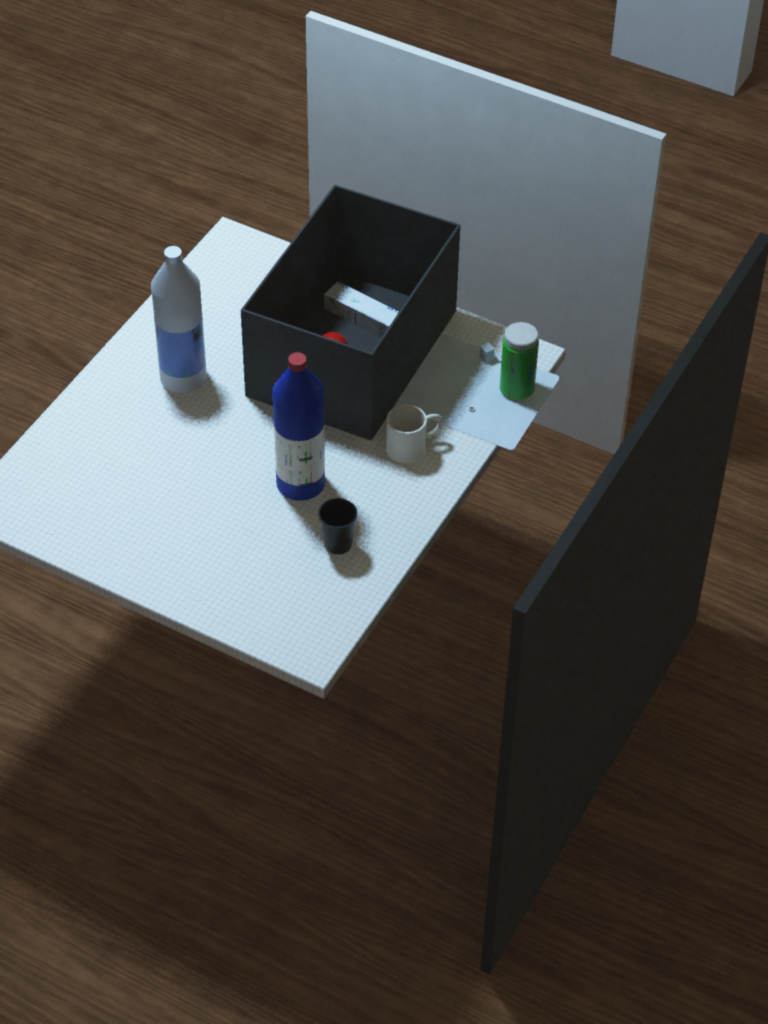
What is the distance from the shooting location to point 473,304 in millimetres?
4630

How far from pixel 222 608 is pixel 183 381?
51.9 centimetres

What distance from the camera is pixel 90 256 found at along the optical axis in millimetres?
5137

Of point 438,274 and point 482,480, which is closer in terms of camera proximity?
point 438,274

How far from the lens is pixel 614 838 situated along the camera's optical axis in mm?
4075

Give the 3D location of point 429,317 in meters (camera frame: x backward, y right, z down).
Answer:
(-3.962, 0.085, -0.361)

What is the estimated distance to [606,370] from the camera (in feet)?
14.968

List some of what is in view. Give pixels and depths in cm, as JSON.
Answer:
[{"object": "mug", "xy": [408, 433], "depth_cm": 379.0}, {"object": "jar", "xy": [519, 361], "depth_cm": 387.3}]

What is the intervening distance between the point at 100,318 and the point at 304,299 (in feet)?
3.495

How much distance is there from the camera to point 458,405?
394.5cm

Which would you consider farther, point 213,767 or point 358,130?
point 358,130

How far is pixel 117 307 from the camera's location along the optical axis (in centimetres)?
502.2

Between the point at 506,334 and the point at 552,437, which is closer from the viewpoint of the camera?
the point at 506,334

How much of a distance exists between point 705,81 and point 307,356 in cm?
219.9

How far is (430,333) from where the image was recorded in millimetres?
4003

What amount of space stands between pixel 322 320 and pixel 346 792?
914mm

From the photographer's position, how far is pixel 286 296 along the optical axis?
3.969 metres

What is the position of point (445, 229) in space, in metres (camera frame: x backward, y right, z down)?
(-3.966, 0.114, -0.525)
